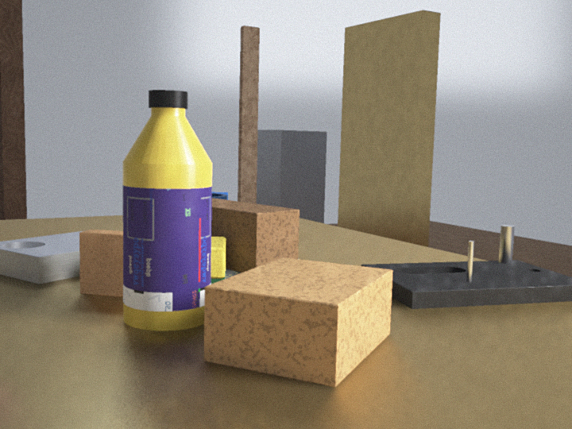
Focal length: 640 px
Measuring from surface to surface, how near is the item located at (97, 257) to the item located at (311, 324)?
0.149 m
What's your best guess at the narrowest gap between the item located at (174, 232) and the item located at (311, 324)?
0.045 m
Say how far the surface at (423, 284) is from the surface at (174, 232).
0.247 m
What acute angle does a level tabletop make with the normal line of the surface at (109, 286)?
0 deg
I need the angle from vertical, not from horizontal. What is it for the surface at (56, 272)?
0 deg
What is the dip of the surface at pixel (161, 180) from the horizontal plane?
90 deg
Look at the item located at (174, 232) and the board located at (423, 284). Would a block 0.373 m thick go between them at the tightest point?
No
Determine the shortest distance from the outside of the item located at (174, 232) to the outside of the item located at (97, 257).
0.043 m
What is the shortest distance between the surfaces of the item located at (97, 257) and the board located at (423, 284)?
0.234 m
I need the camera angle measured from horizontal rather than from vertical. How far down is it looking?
7 deg
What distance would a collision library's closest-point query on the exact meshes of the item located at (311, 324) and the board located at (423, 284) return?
0.083 m
